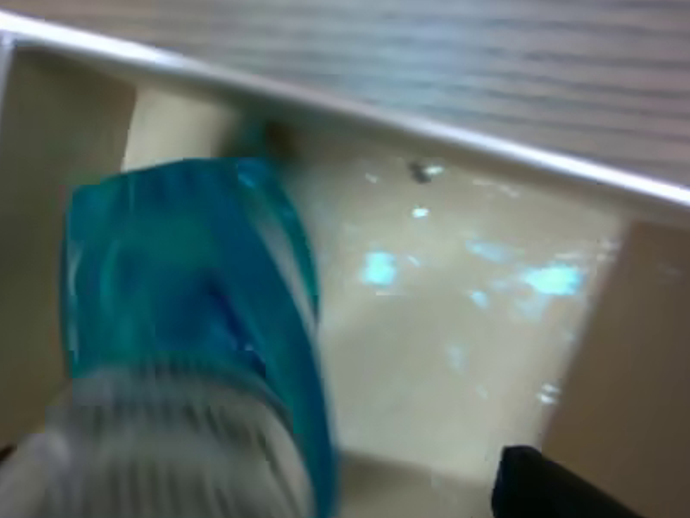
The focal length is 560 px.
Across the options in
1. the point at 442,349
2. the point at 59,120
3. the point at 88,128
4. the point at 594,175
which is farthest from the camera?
the point at 442,349

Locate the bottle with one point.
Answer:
(206, 275)

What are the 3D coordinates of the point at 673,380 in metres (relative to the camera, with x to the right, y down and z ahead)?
(0.091, 0.034, 0.171)

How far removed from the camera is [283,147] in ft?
0.666

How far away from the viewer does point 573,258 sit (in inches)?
8.65

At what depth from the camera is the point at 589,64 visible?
0.688 feet

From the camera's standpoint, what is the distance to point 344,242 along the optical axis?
0.211 meters

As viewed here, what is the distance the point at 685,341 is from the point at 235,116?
0.511ft

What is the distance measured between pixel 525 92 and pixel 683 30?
5.5cm

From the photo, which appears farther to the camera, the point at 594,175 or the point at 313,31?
the point at 313,31

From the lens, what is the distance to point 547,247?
0.218 meters

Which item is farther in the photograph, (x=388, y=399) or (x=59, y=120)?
(x=388, y=399)

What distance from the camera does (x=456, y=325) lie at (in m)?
0.220

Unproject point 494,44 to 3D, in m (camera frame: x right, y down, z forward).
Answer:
(0.051, -0.075, 0.205)

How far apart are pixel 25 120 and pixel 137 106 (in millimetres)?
86

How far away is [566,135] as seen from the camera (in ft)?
0.699

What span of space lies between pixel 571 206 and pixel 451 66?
0.067 meters

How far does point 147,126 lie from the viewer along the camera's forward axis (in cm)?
19.8
